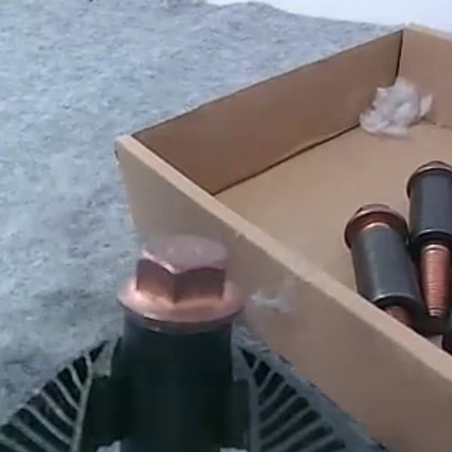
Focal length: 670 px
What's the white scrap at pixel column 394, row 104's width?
Around 2cm.
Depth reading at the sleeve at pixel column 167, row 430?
Around 11cm.
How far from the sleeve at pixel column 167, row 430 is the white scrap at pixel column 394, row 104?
Around 23cm.
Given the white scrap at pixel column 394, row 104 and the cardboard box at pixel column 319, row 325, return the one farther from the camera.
The white scrap.
